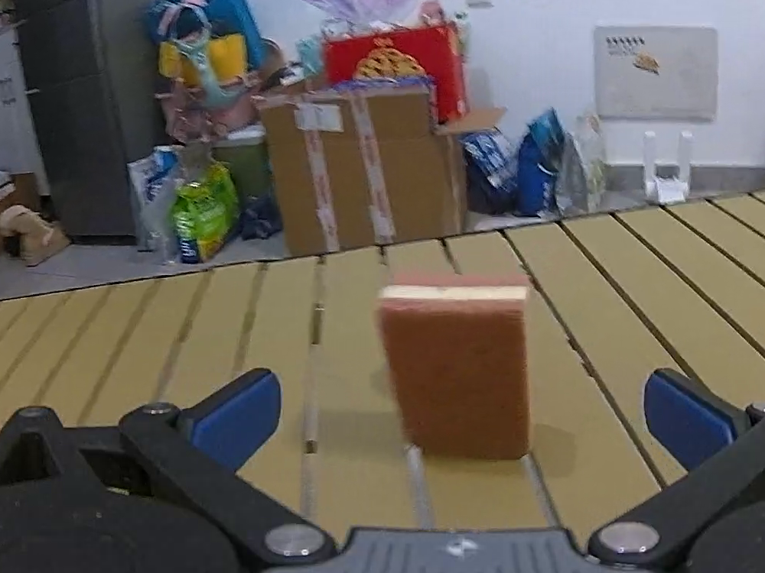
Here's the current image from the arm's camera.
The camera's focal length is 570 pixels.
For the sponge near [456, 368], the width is 68 millimeters.
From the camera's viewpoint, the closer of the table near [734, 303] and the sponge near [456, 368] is the sponge.
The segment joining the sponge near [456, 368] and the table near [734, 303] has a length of 250 millimeters.
